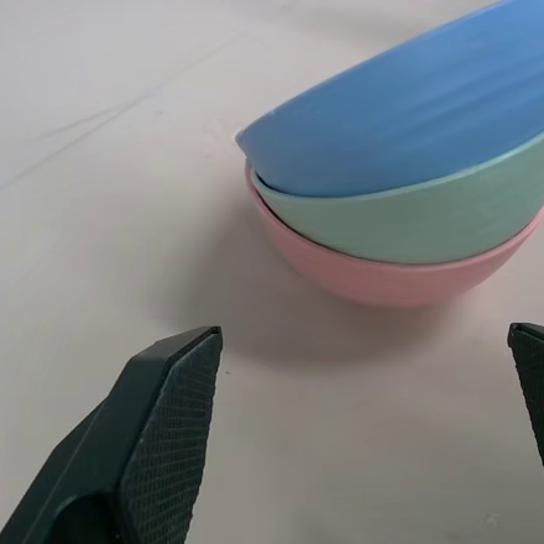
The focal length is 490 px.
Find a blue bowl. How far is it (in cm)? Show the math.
Position in the image: (463, 93)
Opposite edges: (397, 46), (452, 173)
Apparent span = √((452 − 397)² + (173 − 46)²) = 138 px
True span ≈ 3.5 cm
Depth = focal length × true span / apparent span = 490 × 3.5 / 138 = 12.4 cm
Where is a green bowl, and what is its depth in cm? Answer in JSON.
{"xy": [454, 216], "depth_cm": 14.1}
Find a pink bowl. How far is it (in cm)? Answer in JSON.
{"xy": [361, 281], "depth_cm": 16.6}
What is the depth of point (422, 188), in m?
0.13
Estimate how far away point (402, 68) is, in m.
0.11
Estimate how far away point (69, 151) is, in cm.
29.8
